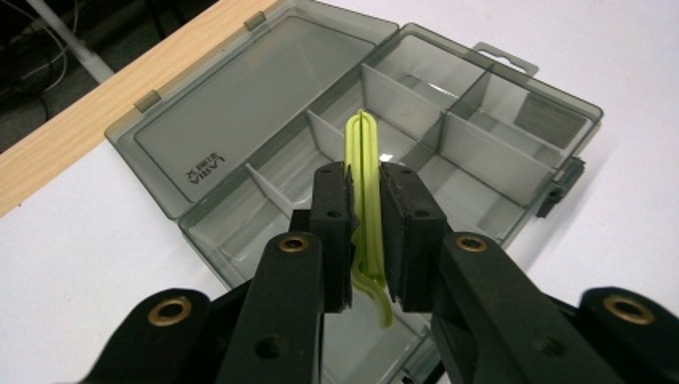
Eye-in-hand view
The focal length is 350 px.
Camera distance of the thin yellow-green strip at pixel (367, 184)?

9.7 cm

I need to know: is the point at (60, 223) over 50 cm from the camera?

No

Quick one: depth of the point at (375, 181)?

9.8 cm

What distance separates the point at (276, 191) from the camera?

18.2 cm

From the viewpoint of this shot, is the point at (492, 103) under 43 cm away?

Yes

